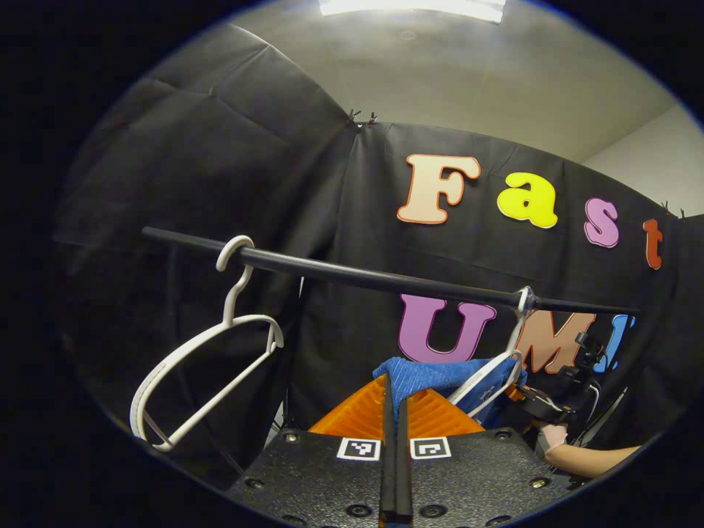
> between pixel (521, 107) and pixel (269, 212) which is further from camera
pixel (521, 107)
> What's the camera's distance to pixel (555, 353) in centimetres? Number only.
49.9
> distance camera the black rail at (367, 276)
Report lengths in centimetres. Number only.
19.7
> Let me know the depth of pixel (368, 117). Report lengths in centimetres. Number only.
92.0
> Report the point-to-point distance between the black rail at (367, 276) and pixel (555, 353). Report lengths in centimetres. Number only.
78.0
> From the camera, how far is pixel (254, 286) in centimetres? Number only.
66.5
